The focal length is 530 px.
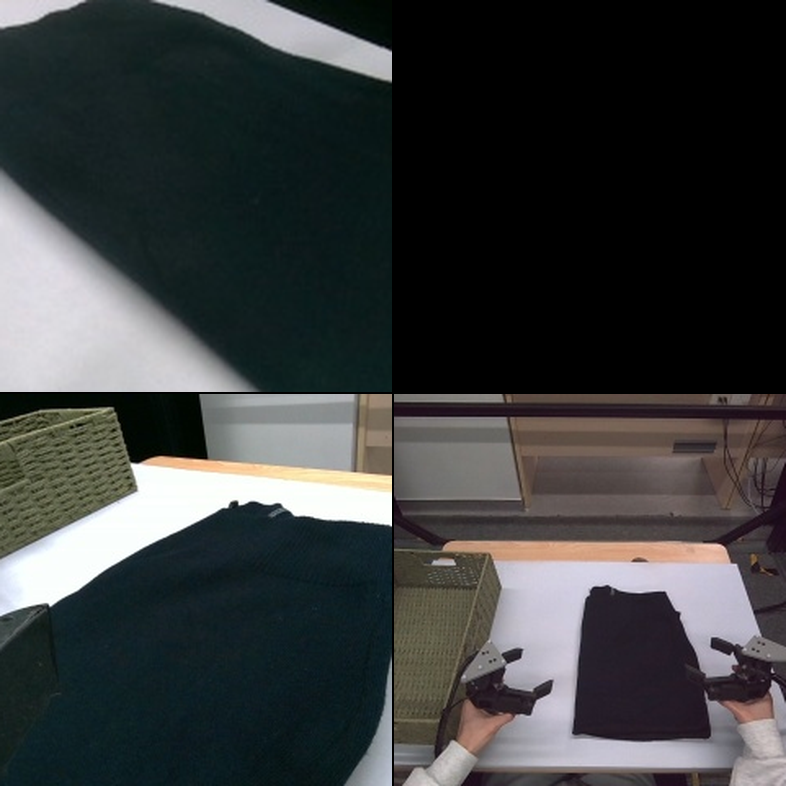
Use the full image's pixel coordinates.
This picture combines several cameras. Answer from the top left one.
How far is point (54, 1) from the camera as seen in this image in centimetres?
44.3

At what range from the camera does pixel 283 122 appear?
1.119 ft

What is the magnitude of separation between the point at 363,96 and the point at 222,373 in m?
0.24

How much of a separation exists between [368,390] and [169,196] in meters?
0.11

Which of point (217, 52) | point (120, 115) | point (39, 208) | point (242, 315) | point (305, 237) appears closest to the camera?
point (242, 315)

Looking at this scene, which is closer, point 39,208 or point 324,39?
point 39,208

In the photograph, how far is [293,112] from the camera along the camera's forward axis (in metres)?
0.35

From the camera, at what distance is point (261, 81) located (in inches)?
14.56

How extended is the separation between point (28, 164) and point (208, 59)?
17.3 centimetres

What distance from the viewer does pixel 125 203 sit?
23.4 cm

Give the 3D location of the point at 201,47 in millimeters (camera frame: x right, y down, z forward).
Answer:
(2, -104, 380)

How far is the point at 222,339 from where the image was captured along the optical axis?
0.20m

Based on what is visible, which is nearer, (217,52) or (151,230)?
(151,230)

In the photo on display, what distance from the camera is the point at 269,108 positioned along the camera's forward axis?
1.147 feet

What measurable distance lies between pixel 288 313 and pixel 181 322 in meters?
0.04

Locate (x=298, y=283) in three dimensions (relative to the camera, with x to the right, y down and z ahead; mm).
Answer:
(42, 37, 234)

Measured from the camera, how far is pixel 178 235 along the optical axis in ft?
0.76

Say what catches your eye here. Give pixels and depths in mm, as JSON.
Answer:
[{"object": "garment", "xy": [261, 164], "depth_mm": 300}]
